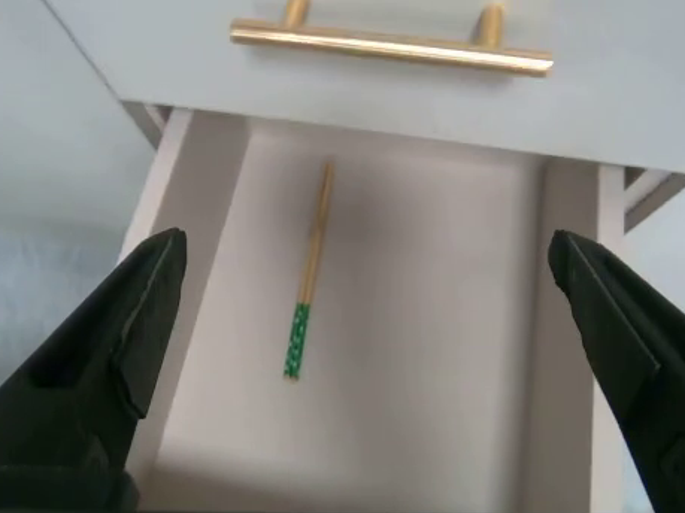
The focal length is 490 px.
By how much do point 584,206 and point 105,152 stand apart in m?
0.380

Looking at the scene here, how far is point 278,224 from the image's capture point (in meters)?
0.474

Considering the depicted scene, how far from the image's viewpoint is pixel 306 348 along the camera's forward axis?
0.438 metres

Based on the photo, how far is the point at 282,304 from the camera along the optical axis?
0.450 m

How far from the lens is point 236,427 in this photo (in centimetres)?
42.7

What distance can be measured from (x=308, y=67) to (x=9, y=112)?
0.831 ft

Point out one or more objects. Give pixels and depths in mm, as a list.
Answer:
- chopsticks (308,272): 455 mm

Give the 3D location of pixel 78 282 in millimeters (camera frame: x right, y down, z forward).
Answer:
(-463, 46, 847)

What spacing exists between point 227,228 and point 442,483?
297 mm

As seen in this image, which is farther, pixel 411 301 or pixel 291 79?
pixel 411 301

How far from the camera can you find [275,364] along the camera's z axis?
1.432 feet

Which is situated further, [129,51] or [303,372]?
[303,372]

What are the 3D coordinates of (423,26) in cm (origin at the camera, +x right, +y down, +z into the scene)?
(3.7, -10.8, 22.7)

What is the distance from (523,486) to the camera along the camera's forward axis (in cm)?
39.1

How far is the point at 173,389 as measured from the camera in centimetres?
43.4

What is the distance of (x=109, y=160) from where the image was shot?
1.381 feet

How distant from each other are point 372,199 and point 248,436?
0.247m
